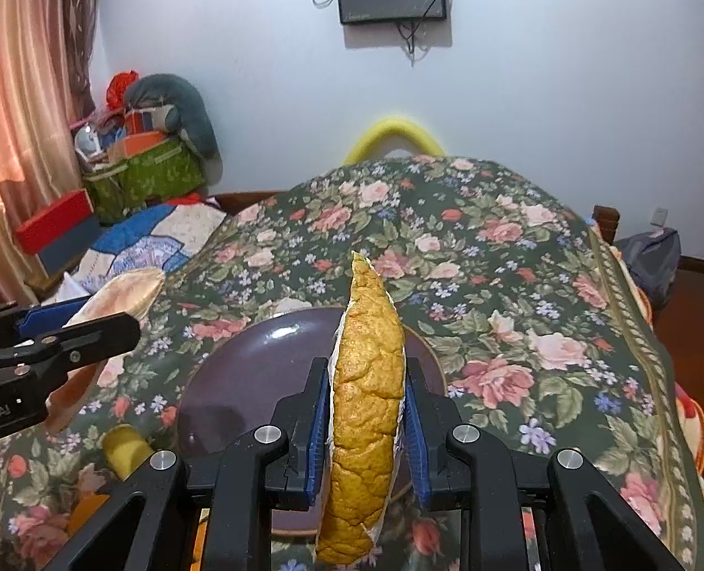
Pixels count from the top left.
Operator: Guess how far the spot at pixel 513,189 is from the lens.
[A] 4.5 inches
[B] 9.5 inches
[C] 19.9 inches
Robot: C
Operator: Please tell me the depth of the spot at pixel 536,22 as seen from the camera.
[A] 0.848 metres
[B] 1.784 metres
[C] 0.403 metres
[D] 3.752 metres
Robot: A
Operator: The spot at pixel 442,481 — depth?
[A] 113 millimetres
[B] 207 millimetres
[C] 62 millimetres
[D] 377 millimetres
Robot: C
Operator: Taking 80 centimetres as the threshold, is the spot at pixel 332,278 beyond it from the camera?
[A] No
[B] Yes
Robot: A
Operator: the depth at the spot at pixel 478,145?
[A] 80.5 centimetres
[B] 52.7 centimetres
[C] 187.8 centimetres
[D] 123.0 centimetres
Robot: D
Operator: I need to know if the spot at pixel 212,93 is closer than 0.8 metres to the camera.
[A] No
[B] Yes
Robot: A
